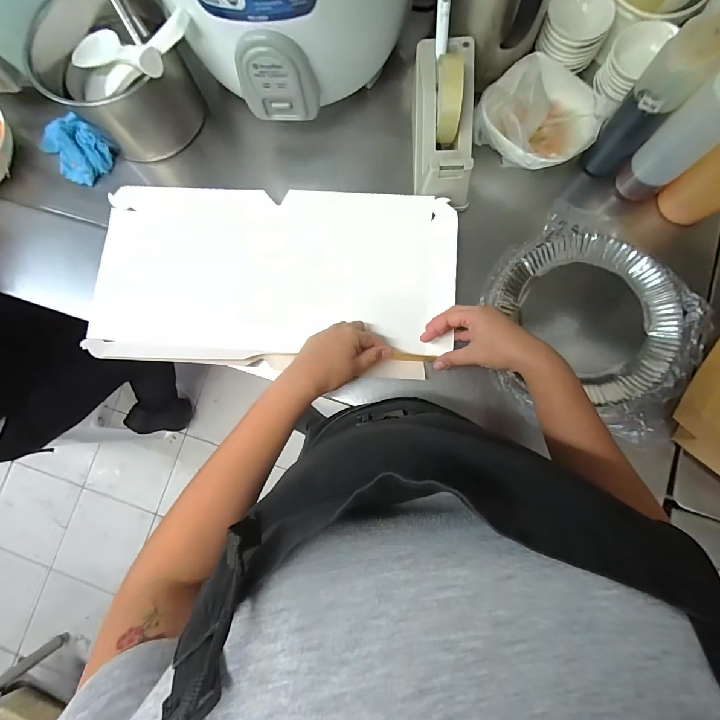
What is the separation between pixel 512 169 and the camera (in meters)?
0.55

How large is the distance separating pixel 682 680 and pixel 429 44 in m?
0.64

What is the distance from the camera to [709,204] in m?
0.46

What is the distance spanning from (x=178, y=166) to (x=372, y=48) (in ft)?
1.19

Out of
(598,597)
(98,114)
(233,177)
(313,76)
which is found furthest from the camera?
(233,177)

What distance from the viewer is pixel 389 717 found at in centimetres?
12.7

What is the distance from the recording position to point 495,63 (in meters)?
0.50

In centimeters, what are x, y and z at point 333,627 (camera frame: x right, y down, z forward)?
(-1.1, 11.3, 14.8)

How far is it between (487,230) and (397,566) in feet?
1.81

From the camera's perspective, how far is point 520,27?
42.6 cm

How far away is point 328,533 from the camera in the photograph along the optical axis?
190 millimetres

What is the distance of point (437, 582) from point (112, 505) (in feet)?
5.48

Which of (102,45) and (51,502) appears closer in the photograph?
(102,45)

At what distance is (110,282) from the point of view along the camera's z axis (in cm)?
53.4

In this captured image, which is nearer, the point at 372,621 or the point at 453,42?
the point at 372,621

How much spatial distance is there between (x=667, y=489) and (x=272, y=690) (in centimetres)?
54.3

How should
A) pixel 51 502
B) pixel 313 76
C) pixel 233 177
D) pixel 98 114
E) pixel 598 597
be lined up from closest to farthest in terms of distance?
1. pixel 598 597
2. pixel 313 76
3. pixel 98 114
4. pixel 233 177
5. pixel 51 502

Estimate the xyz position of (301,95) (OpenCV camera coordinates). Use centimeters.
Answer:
(-7.9, -35.6, 47.2)

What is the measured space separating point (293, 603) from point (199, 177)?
67.3 centimetres

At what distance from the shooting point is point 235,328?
57.9 cm

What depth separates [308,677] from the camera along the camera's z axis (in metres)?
0.14

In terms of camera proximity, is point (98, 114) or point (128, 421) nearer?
point (98, 114)

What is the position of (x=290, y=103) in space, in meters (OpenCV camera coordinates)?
(-0.097, -0.356, 0.487)
